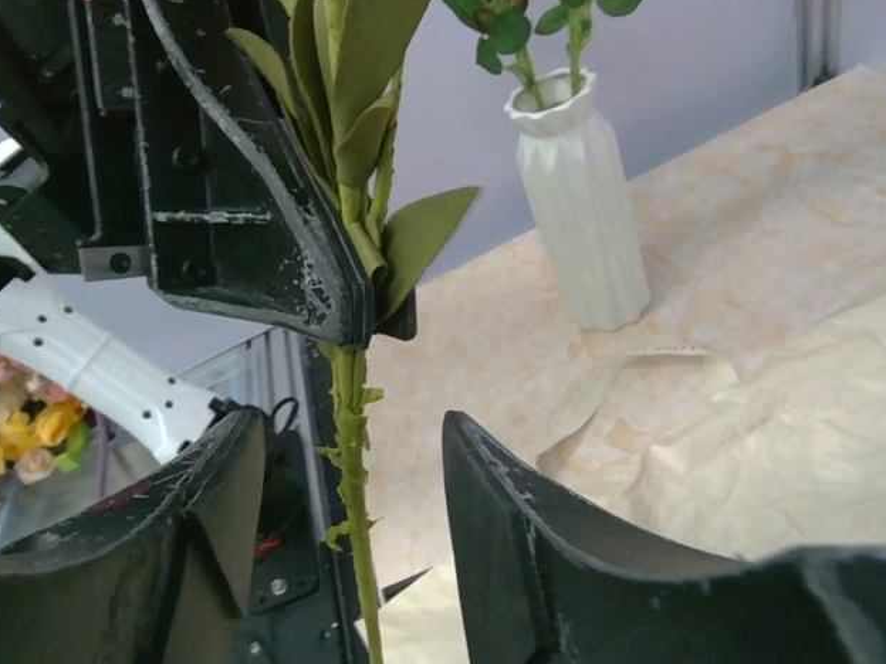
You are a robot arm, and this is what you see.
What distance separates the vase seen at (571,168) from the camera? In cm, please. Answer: 48.2 cm, roughly.
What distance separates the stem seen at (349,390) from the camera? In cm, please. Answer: 13.4 cm, roughly.
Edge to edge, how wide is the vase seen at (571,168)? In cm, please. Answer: It measures about 7.8 cm.
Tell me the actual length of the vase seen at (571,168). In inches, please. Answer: Maybe 9.6 in.
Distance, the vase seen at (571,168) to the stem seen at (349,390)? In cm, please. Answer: Estimated: 41.2 cm.
